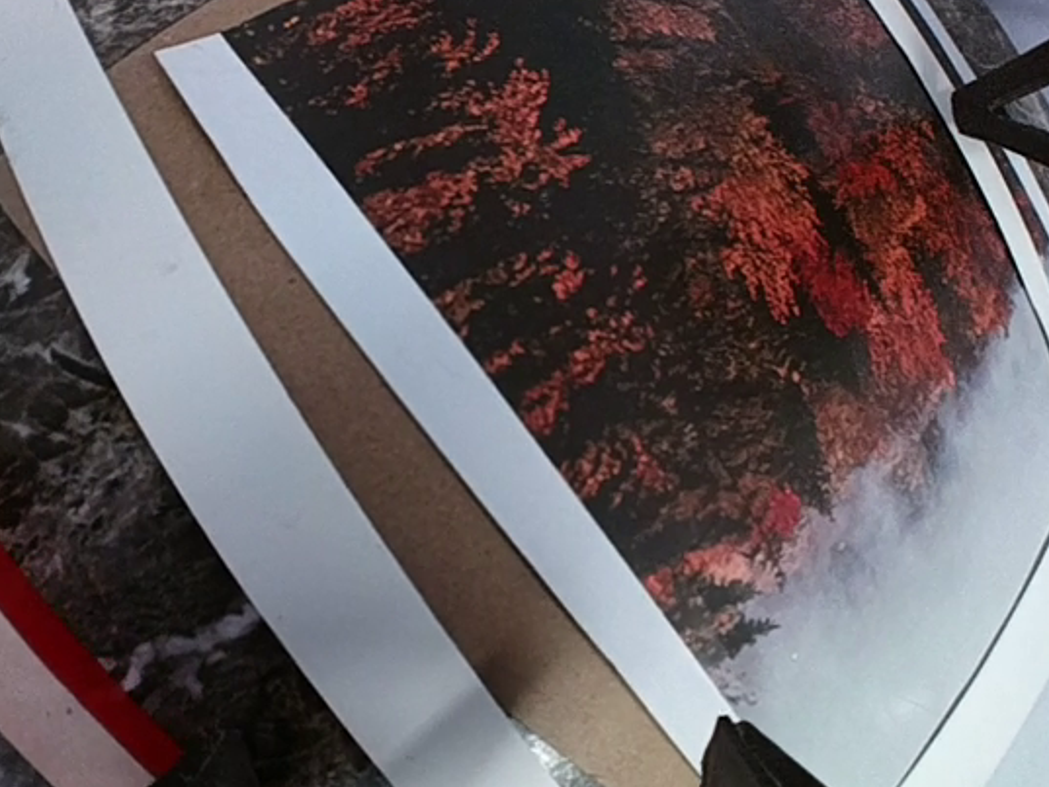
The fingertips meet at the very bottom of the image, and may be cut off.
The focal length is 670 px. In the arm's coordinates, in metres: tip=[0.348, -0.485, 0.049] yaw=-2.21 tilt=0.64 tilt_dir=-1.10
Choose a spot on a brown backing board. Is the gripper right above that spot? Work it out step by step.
Brown backing board: pixel (526, 647)
Where the gripper would land: (434, 722)
Error right in the picture ≈ 0.018 m
Error up in the picture ≈ 0.014 m
Picture right, in the arm's axes = (cos(yaw), sin(yaw)) = (cos(-2.21), sin(-2.21)) = (-0.597, -0.803)
Picture up, in the arm's axes = (-sin(yaw), cos(yaw)) = (0.803, -0.597)
Move = error right × picture right + error up × picture up = 0.018 × (-0.597, -0.803) + 0.014 × (0.803, -0.597) = (0.000, -0.023) m
Goal = tip + move = (0.348, -0.485) + (0.000, -0.023) = (0.348, -0.508) m
Length of the move = √(0.000² + (-0.023)²) = 0.023 m
Lined up (within 0.02 m)? 0.023 ≥ 0.02, so no
